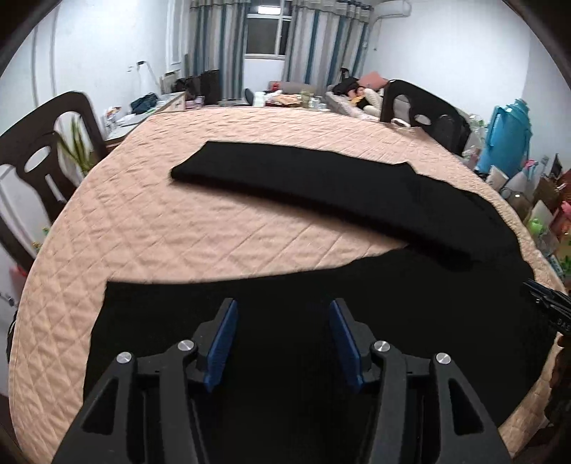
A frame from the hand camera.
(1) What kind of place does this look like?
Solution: It looks like a bright indoor room with white walls and a window at the back.
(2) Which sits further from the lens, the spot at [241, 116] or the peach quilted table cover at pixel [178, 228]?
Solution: the spot at [241, 116]
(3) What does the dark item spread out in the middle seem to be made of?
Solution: It seems to be made of soft fabric.
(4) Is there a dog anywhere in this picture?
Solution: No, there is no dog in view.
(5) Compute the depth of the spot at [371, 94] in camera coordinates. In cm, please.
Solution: 197 cm
